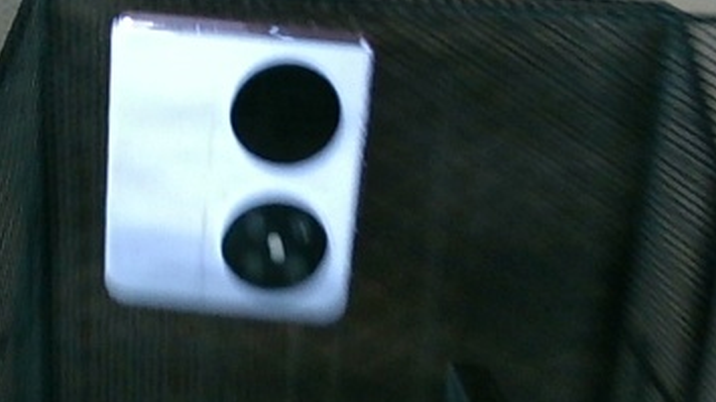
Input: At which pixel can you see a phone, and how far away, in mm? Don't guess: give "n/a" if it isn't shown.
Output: (x=243, y=194), 233 mm
